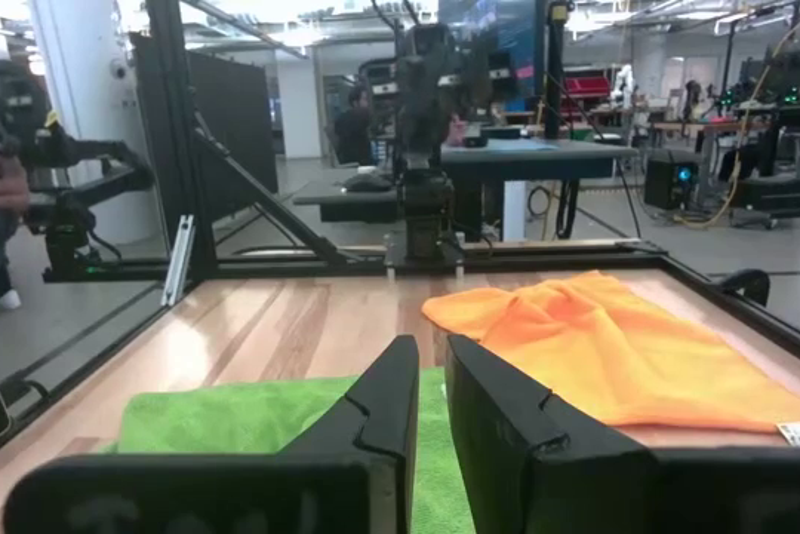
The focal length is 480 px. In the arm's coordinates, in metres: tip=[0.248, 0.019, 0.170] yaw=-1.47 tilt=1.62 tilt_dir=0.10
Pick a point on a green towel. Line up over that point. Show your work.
Green towel: pixel (236, 417)
Where the gripper would land: below the image
Offset right in the image ≈ -0.132 m
Offset up in the image ≈ 0.238 m
Image right, in the arm's axes = (cos(yaw), sin(yaw)) = (cos(-1.47), sin(-1.47)) = (0.101, -0.995)
Image up, in the arm's axes = (-sin(yaw), cos(yaw)) = (0.995, 0.101)
Move = offset right × image right + offset up × image up = -0.132 × (0.101, -0.995) + 0.238 × (0.995, 0.101) = (0.223, 0.155) m
Goal = tip + move = (0.248, 0.019) + (0.223, 0.155) = (0.471, 0.174) m
Length of the move = √(0.223² + 0.155²) = 0.272 m
Lined up to begin with (within 0.02 m)? 0.272 ≥ 0.02, so no
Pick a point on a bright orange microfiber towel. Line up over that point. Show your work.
Bright orange microfiber towel: pixel (637, 364)
Where the gripper would land: below the image
Offset right in the image ≈ 0.236 m
Offset up in the image ≈ 0.316 m
Image right, in the arm's axes = (cos(yaw), sin(yaw)) = (cos(-1.47), sin(-1.47)) = (0.101, -0.995)
Image up, in the arm's axes = (-sin(yaw), cos(yaw)) = (0.995, 0.101)
Move = offset right × image right + offset up × image up = 0.236 × (0.101, -0.995) + 0.316 × (0.995, 0.101) = (0.338, -0.203) m
Goal = tip + move = (0.248, 0.019) + (0.338, -0.203) = (0.586, -0.184) m
Length of the move = √(0.338² + (-0.203)²) = 0.394 m
Lined up to begin with (within 0.02 m)? 0.394 ≥ 0.02, so no
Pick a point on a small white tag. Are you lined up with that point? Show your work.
Small white tag: pixel (799, 435)
Where the gripper would land: below the image
Offset right in the image ≈ 0.307 m
Offset up in the image ≈ 0.210 m
Image right, in the arm's axes = (cos(yaw), sin(yaw)) = (cos(-1.47), sin(-1.47)) = (0.101, -0.995)
Image up, in the arm's axes = (-sin(yaw), cos(yaw)) = (0.995, 0.101)
Move = offset right × image right + offset up × image up = 0.307 × (0.101, -0.995) + 0.210 × (0.995, 0.101) = (0.240, -0.284) m
Goal = tip + move = (0.248, 0.019) + (0.240, -0.284) = (0.488, -0.265) m
Length of the move = √(0.240² + (-0.284)²) = 0.372 m
Lined up (within 0.02 m)? 0.372 ≥ 0.02, so no
